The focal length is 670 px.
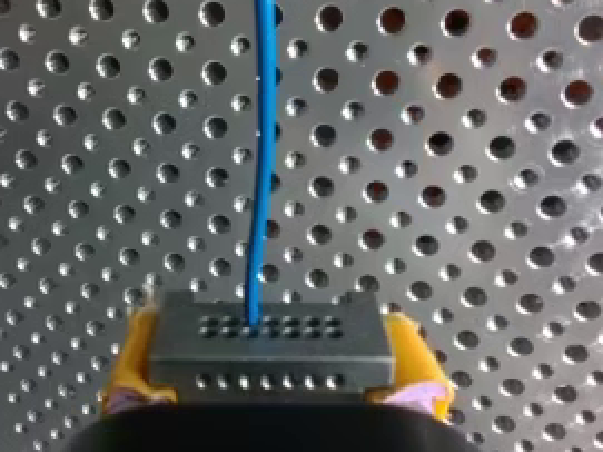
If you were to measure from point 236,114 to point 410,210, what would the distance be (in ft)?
0.239

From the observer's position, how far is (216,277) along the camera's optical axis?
27.8 centimetres

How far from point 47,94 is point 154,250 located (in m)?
0.074

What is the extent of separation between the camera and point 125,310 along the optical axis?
293mm

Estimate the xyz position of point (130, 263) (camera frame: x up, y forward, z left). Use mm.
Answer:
(-16, 282, 73)

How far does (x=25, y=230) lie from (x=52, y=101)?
6.2cm

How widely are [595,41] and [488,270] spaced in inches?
3.42

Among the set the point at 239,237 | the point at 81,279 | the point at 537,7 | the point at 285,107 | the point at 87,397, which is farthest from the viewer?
the point at 87,397

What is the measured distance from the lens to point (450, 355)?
0.276 meters

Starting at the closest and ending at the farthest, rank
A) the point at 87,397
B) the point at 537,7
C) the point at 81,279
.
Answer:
the point at 537,7 < the point at 81,279 < the point at 87,397

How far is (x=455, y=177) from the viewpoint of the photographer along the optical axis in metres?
0.241

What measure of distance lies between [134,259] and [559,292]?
169 millimetres

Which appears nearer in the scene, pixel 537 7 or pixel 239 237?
pixel 537 7

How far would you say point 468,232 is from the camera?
0.820 ft

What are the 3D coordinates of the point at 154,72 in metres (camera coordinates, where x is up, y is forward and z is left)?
(0.056, 0.241, 0.053)

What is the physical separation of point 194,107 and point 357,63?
6.1 cm

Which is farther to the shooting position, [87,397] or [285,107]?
[87,397]

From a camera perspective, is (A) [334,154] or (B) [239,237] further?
(B) [239,237]

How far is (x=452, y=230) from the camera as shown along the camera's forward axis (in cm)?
25.1

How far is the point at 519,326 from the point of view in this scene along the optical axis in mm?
264

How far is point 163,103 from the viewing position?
246 millimetres

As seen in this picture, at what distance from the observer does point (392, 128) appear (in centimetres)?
23.7

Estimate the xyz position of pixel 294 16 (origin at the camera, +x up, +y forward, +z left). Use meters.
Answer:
(0.070, 0.225, 0.002)
